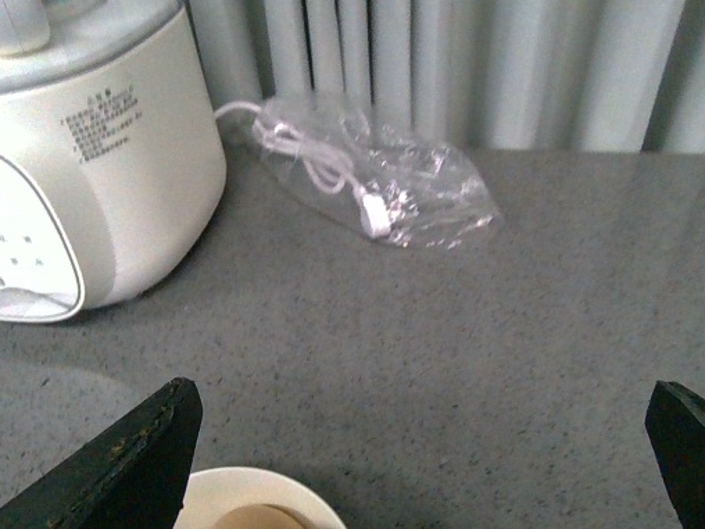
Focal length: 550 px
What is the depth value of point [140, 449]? ~7.9 cm
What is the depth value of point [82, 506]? ~6.7 cm
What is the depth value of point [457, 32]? ~48.6 cm
